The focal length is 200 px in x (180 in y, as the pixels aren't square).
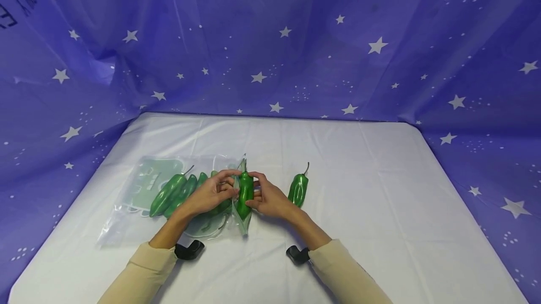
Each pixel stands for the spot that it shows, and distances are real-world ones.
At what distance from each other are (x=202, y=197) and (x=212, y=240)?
0.419ft

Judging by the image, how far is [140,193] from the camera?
19.74 inches

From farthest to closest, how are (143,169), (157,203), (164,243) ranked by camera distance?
(143,169) > (157,203) > (164,243)

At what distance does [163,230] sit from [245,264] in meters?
0.184

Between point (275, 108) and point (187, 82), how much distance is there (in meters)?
0.280

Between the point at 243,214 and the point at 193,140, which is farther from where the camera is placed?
the point at 193,140

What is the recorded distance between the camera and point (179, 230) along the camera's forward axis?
371 mm

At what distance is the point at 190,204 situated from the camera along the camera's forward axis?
386 mm

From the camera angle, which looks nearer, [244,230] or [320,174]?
[244,230]

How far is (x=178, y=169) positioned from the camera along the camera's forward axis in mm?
553

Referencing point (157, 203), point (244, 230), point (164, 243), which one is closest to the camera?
point (164, 243)

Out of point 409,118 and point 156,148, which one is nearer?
point 156,148

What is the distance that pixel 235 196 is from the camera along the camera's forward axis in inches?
17.41

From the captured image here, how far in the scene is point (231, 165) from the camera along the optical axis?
22.13 inches

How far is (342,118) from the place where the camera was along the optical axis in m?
0.694

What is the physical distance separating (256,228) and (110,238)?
31.5 centimetres

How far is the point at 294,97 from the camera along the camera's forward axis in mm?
622

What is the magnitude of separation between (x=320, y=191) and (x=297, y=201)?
91mm

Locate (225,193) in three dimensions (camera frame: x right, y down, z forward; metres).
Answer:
(-0.095, 0.093, 0.406)

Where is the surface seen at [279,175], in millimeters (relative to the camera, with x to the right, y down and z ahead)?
(24, 73, 565)

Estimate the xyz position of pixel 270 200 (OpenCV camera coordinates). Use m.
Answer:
(-0.002, 0.113, 0.416)

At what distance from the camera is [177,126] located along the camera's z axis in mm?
664

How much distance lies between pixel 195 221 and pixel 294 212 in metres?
0.226
